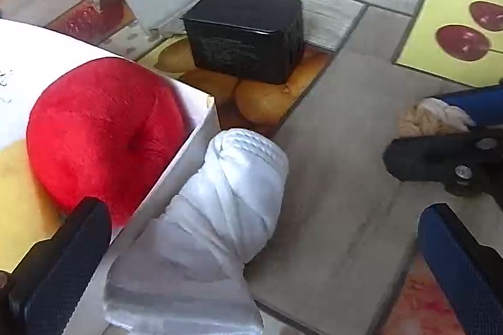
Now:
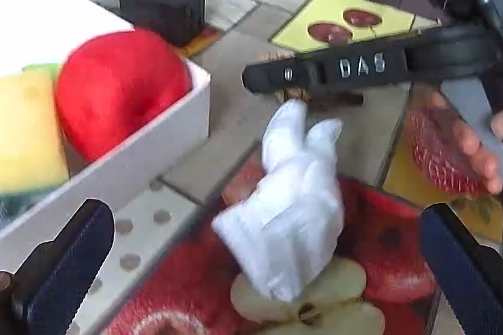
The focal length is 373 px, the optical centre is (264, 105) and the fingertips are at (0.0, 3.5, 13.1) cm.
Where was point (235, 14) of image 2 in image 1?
[339, 24]
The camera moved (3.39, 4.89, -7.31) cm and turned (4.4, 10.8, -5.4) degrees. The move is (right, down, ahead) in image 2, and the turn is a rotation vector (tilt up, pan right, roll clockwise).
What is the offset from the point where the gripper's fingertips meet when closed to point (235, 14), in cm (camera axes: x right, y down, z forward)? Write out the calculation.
Match in image 1: (339, 24)
Lens distortion: small
Corrected for the turn = (339, 24) rotated by (-4.4, -10.8, 5.4) degrees = (273, 59)
Disparity in y = 59 - 14 = 45 px
Pixels from centre = 59 - 105 = -46 px
Depth = (focal length * move down - pixels from centre * move ahead) / disparity = (373 * 4.89 - (-46) * (-7.31)) / 45 = (1823.97 - 336.26) / 45 = 1487.71 / 45 = 33.1 cm
Right of the camera ~ -2.6 cm
Down from the camera ~ -8.2 cm
Offset = (right, down, depth) - fingertips = (-2.6, -8.2, 33.1) - (0.0, 3.5, 13.1) = (-2.6, -11.7, 20.0) cm
Between the fingers? no
